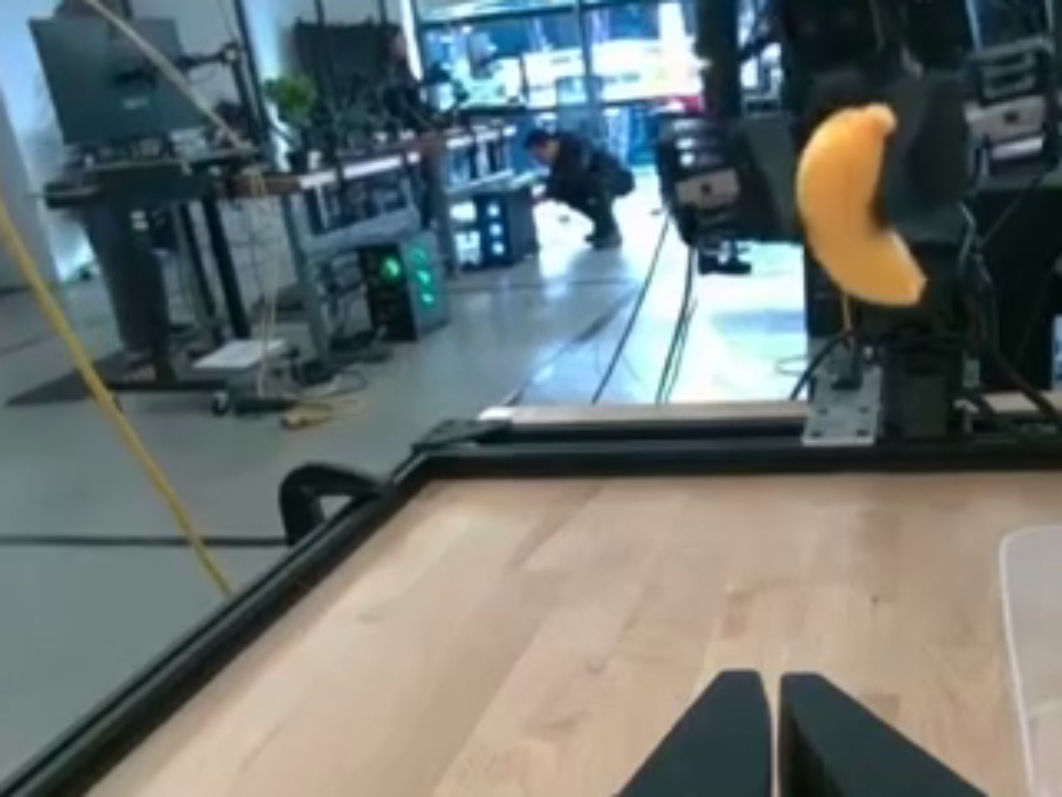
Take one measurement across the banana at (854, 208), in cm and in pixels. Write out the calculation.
Real size ~ 8.0 cm
Opposite edges: (837, 114), (872, 302)
Size in pixels = sqrt((872 - 837)**2 + (302 - 114)**2) = 191 px
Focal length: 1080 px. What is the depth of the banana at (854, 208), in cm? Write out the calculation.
Depth = focal length * real size / size in pixels = 1080 * 8.0 / 191 = 45.2 cm
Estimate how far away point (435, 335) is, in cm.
497.2
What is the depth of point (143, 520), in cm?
326.8
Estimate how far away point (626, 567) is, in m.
0.63
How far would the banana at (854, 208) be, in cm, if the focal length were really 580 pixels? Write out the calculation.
Depth = focal length * real size / size in pixels = 580 * 8.0 / 191 = 24.3 cm
